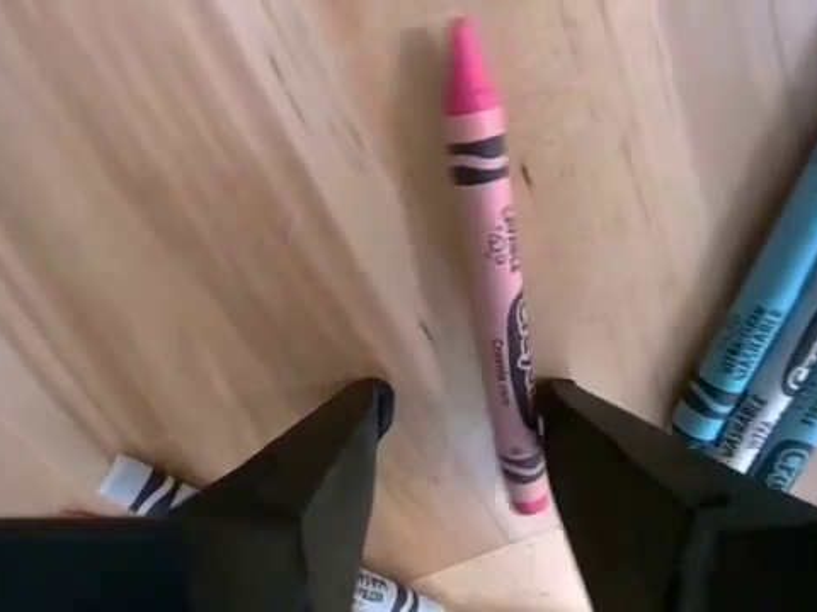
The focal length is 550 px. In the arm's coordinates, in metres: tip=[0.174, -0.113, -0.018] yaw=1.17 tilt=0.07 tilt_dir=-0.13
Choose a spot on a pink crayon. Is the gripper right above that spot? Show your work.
Pink crayon: pixel (494, 288)
Spot straight below the gripper: (464, 398)
Gap right in the picture ≈ 0.004 m
Gap up in the picture ≈ 0.027 m
Picture right, in the arm's axes = (cos(yaw), sin(yaw)) = (cos(1.17), sin(1.17)) = (0.390, 0.921)
Picture up, in the arm's axes = (-sin(yaw), cos(yaw)) = (-0.921, 0.390)
Move = gap right · picture right + gap up · picture up = 0.004 · (0.390, 0.921) + 0.027 · (-0.921, 0.390) = (-0.023, 0.014) m
Goal = tip + move = (0.174, -0.113) + (-0.023, 0.014) = (0.151, -0.099) m
Length of the move = √((-0.023)² + 0.014²) = 0.027 m
Lined up (within 0.02 m)? 0.027 ≥ 0.02, so no
